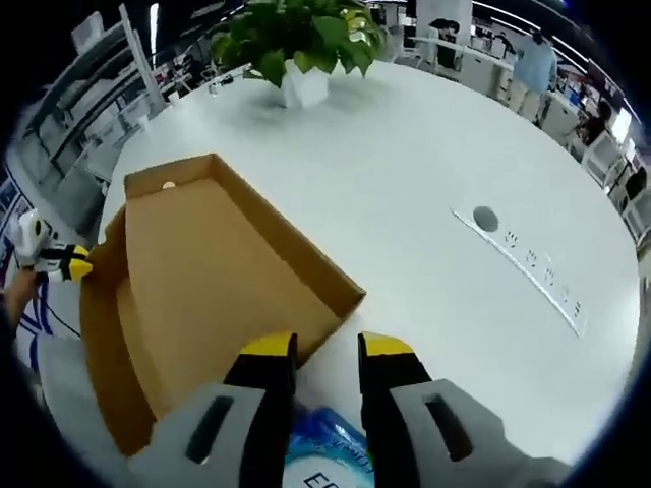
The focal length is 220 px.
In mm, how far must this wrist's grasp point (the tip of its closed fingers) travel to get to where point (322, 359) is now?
68

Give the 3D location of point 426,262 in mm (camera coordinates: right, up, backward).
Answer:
(103, -23, -203)

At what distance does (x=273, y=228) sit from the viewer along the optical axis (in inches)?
8.32

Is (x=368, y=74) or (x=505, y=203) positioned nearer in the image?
(x=505, y=203)

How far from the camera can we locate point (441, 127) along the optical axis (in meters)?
0.330

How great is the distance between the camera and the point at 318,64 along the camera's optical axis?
0.301 metres

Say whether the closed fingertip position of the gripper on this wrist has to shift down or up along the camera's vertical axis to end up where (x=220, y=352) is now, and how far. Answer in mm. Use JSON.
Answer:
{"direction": "down", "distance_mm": 26}

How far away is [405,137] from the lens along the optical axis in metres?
0.317

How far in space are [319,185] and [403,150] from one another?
14.5 centimetres

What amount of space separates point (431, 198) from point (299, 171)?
0.186m

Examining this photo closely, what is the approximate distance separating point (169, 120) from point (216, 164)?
2.652 ft

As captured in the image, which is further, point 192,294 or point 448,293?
point 448,293

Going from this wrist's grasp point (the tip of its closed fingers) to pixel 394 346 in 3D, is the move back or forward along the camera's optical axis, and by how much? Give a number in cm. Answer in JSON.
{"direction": "back", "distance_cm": 3.7}

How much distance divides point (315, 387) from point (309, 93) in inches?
20.76

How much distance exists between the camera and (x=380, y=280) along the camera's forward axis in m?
0.202

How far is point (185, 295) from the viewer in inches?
5.89

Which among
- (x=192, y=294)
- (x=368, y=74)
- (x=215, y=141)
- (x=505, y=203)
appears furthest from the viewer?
(x=368, y=74)

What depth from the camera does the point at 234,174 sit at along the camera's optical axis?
24.3cm

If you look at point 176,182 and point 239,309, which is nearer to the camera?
point 239,309

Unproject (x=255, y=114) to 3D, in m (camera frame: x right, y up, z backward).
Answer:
(-0.175, 0.314, -0.446)

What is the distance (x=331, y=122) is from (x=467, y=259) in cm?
33.2

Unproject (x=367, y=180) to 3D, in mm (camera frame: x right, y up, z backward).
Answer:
(54, 79, -272)

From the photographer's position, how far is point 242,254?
0.204 m

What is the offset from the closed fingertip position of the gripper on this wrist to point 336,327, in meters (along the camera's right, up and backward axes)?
(-0.004, -0.014, -0.034)

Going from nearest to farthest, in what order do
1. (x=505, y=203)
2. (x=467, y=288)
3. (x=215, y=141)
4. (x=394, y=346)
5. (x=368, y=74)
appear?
(x=394, y=346)
(x=467, y=288)
(x=505, y=203)
(x=215, y=141)
(x=368, y=74)

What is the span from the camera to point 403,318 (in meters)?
0.179

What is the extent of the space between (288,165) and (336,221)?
0.134m
